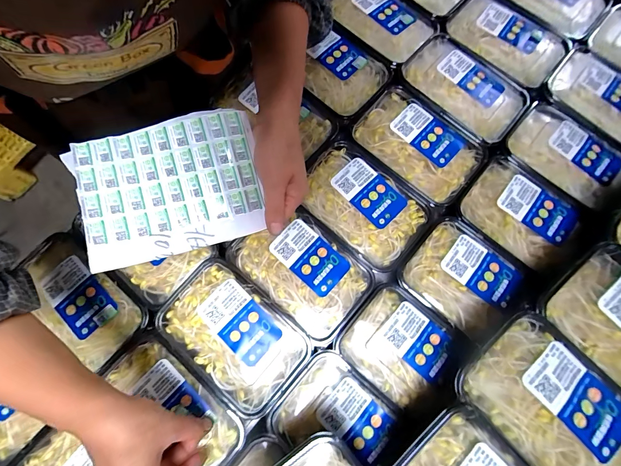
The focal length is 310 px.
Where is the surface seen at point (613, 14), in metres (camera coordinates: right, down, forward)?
(0.500, -0.361, 0.504)

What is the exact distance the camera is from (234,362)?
37.4 cm

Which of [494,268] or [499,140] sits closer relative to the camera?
[494,268]

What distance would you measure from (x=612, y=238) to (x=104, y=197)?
543mm

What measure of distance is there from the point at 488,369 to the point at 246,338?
0.270m

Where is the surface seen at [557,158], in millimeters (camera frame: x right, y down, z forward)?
(346, -104, 427)

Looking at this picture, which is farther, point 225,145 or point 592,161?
point 592,161

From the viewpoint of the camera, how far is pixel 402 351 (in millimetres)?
378

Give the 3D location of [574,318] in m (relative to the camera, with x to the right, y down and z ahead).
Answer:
(0.279, 0.091, 0.323)

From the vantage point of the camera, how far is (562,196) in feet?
1.363

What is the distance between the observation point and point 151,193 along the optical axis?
0.325m

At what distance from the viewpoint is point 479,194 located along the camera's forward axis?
42.7cm

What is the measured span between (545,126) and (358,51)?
0.304 metres

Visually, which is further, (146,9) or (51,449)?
(51,449)

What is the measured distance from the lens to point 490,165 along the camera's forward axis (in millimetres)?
442

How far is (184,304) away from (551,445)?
419 mm

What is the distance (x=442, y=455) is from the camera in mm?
293

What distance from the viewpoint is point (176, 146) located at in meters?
0.329

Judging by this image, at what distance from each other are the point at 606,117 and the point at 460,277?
0.339 metres

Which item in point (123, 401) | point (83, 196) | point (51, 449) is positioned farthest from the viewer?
point (51, 449)

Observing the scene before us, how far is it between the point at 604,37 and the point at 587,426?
0.596m

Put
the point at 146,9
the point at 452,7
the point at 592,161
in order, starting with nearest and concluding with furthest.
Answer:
the point at 146,9, the point at 592,161, the point at 452,7

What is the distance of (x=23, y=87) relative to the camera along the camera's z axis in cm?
24.6
